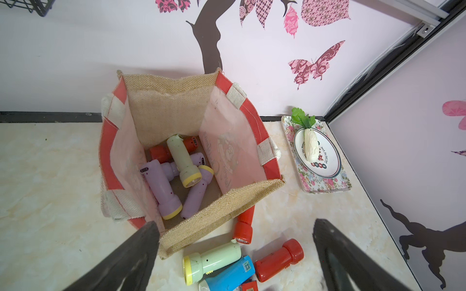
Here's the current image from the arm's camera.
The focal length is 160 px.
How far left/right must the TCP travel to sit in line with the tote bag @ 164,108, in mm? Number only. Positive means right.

-136

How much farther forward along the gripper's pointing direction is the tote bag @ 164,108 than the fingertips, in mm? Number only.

244

